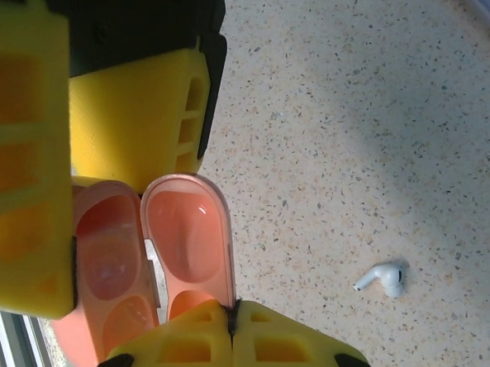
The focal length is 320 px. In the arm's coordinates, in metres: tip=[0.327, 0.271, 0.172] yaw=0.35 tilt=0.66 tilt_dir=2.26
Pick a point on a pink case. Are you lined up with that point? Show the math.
Pink case: at (107, 261)
Going straight down, the gripper lands at: (284, 275)
Offset right in the picture ≈ -0.031 m
Offset up in the picture ≈ 0.017 m
Picture right, in the arm's axes = (cos(yaw), sin(yaw)) = (cos(0.35), sin(0.35)) = (0.939, 0.343)
Picture up, in the arm's axes = (-sin(yaw), cos(yaw)) = (-0.343, 0.939)
Move = offset right * picture right + offset up * picture up = -0.031 * (0.939, 0.343) + 0.017 * (-0.343, 0.939) = (-0.035, 0.005) m
Target = tip + move = (0.327, 0.271) + (-0.035, 0.005) = (0.292, 0.276) m
Distance to move = sqrt((-0.035)^2 + 0.005^2) = 0.035 m
Lined up (within 0.02 m)? 0.035 >= 0.02, so no
